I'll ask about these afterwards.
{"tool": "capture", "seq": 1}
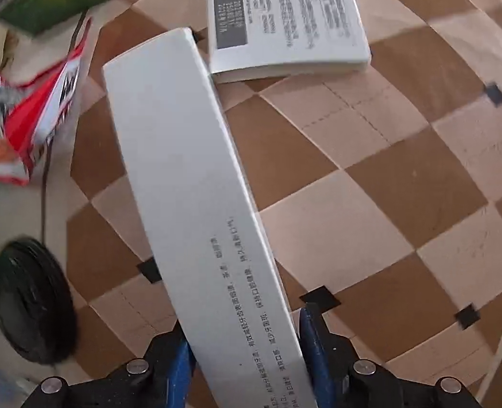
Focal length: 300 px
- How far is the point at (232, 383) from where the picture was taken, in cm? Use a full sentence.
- From the viewpoint of this photo, the point at (232, 383) is 8.8 cm away.
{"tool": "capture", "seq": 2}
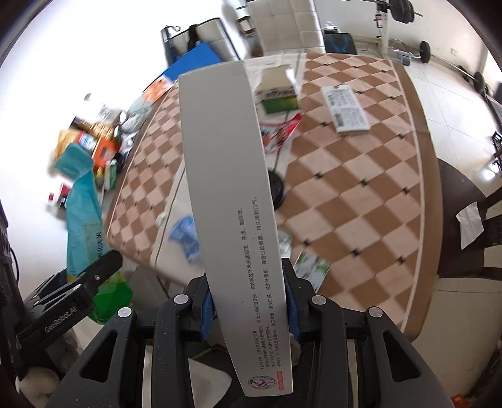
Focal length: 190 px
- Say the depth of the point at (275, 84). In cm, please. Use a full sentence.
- From the viewpoint of this photo, the point at (275, 84) is 32.4 cm away.
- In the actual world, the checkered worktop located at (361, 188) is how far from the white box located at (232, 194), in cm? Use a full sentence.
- Going straight from the checkered worktop located at (361, 188) to the white box located at (232, 194) covers 29.2 cm.
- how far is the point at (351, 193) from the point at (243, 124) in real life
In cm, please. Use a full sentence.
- Measured in 3D, the distance from the point at (243, 124) to the point at (351, 193) is 28.1 cm.
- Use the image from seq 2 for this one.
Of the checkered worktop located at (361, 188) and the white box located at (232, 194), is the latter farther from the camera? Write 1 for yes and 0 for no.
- 0
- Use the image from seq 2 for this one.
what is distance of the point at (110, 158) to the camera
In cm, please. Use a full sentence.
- The estimated depth of the point at (110, 158) from the camera is 58.2 cm.
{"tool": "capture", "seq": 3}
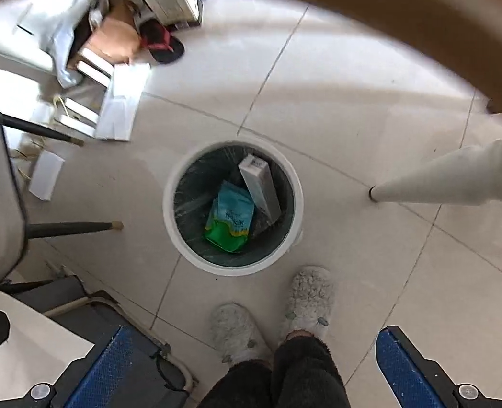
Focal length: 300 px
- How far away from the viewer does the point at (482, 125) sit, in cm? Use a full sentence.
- From the lens, the point at (482, 125) is about 69.9 cm away.
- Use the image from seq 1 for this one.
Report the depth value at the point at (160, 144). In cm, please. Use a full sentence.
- The point at (160, 144) has a depth from the camera of 8.8 cm.
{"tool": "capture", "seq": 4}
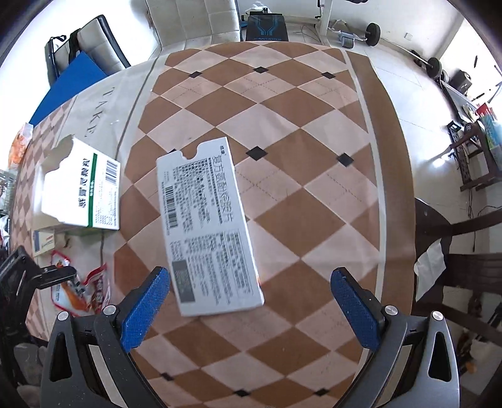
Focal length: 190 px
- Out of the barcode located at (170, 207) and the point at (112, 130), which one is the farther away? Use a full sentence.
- Of the two, the barcode located at (170, 207) and the point at (112, 130), the farther is the point at (112, 130).
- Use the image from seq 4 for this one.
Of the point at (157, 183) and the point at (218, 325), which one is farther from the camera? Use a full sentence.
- Between the point at (218, 325) and the point at (157, 183), the object deeper in the scene is the point at (157, 183).
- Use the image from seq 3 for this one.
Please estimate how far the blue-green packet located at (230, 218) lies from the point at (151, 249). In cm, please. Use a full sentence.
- Between the blue-green packet located at (230, 218) and the point at (151, 249), the distance is 32.9 cm.
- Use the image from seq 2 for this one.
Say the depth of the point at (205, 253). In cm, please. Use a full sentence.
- The camera sees the point at (205, 253) at a depth of 8.2 cm.
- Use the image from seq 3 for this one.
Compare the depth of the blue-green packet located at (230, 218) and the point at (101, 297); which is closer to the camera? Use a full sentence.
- In the comparison between the blue-green packet located at (230, 218) and the point at (101, 297), the closer to the camera is the blue-green packet located at (230, 218).
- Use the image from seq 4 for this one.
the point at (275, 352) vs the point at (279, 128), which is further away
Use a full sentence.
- Between the point at (275, 352) and the point at (279, 128), the one lying at greater depth is the point at (279, 128).
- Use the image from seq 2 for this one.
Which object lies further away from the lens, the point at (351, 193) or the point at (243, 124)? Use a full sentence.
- Given the point at (351, 193) and the point at (243, 124), the farther one from the lens is the point at (351, 193).
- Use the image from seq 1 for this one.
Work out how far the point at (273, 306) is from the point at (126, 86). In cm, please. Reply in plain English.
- Straight-line distance, the point at (273, 306) to the point at (126, 86): 8.6 cm.
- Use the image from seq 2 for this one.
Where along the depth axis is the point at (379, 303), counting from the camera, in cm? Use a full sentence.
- Measured from the camera, the point at (379, 303) is 22.9 cm away.
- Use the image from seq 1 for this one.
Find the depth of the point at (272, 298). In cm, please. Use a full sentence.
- The distance between the lens and the point at (272, 298) is 8.6 cm.
